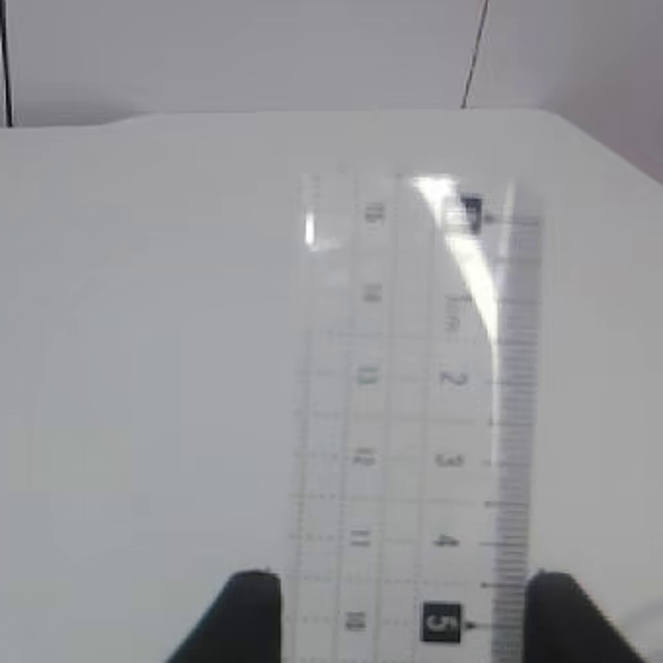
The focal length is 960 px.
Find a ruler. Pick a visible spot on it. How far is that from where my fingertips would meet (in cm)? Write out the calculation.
Where the fingertips would meet: at (401, 642), depth: about 12.0 cm
Ruler: at (418, 369), depth: about 11.6 cm
Forward = object depth - fingertip depth = 11.6 - 12.0 = -0.4 cm
Right of the fingertips: about 0.2 cm
Down from the fingertips: about -3.4 cm
Straight-line distance = sqrt(forward^2 + right^2 + down^2) = sqrt((-0.4)^2 + 0.2^2 + (-3.4)^2) = 3.4 cm
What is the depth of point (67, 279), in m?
0.554
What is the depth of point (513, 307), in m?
0.116
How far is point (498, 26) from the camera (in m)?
0.859
